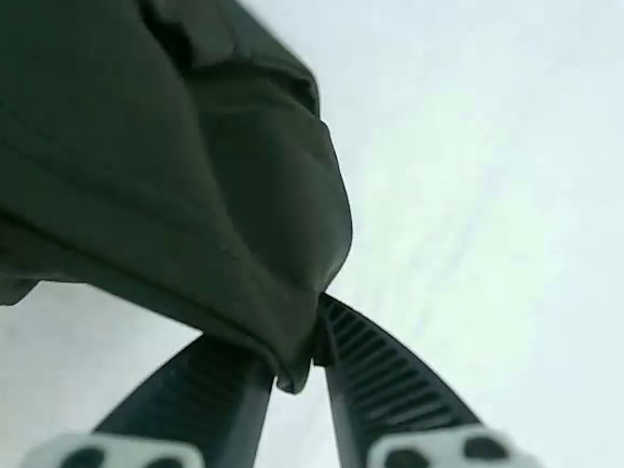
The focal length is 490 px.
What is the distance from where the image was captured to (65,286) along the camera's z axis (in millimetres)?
176

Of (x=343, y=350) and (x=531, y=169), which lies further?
(x=531, y=169)

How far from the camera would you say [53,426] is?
18.3 centimetres

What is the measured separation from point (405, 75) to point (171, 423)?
14.8cm

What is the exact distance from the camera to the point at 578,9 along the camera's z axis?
0.189 m

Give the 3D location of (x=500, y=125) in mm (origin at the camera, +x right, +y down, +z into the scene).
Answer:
(76, -43, 193)

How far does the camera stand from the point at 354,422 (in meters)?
0.086

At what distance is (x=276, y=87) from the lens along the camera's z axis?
0.175m

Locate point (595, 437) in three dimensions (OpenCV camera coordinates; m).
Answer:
(0.133, 0.095, 0.225)

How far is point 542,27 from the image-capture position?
189 mm

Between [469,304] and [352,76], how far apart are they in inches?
4.12

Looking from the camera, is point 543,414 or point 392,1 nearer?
point 392,1

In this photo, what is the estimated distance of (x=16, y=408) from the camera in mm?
180

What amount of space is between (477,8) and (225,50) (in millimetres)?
97

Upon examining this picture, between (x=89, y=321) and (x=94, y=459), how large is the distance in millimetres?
117

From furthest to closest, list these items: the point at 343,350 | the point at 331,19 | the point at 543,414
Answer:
the point at 543,414 > the point at 331,19 > the point at 343,350

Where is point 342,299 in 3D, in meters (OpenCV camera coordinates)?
(0.012, 0.026, 0.194)

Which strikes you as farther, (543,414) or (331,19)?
(543,414)

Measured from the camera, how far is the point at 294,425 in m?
0.198

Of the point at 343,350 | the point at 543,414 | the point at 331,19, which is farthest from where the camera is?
the point at 543,414

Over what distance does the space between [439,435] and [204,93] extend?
0.133 meters

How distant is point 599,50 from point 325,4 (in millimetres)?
114

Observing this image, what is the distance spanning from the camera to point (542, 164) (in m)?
0.199
